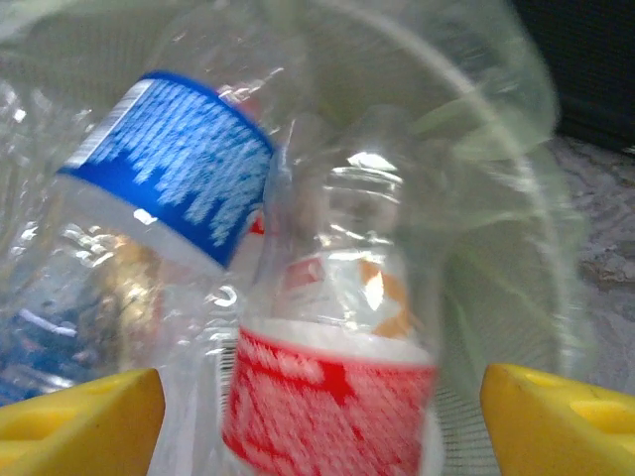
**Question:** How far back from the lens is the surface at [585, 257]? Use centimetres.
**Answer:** 39 cm, roughly.

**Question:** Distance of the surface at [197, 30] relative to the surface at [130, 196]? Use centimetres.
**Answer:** Somewhere around 9 cm.

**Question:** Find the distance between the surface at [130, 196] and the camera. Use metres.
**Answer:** It's about 0.10 m away.

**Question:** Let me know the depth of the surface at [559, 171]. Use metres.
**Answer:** I'd say 0.39 m.

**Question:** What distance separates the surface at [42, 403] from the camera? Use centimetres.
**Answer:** 7 cm, roughly.

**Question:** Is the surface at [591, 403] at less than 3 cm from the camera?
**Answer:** No.

